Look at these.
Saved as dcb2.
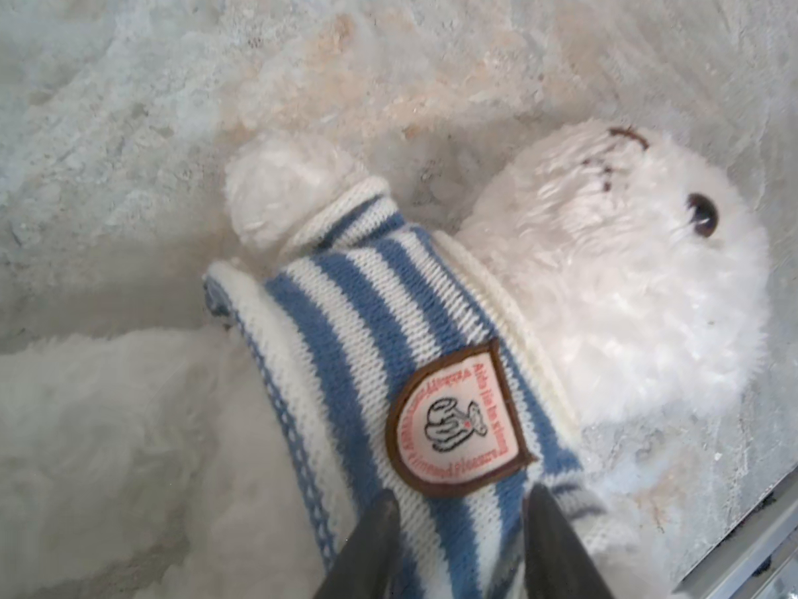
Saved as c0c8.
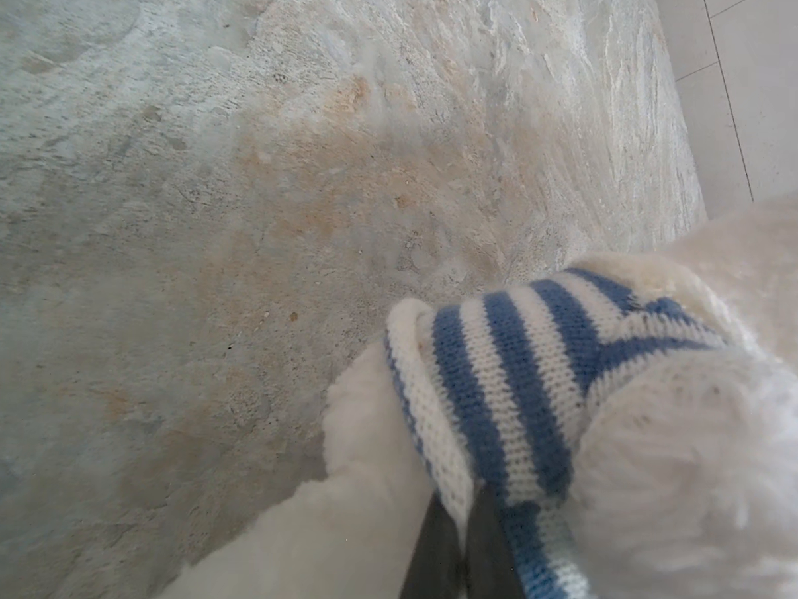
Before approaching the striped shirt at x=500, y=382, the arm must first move 9 mm right and 25 mm up.
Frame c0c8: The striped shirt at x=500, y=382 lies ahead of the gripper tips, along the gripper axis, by 9 mm.
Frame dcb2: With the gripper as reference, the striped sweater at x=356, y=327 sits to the left.
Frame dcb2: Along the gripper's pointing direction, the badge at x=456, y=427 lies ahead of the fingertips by 22 mm.
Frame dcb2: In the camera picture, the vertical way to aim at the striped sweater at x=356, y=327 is up.
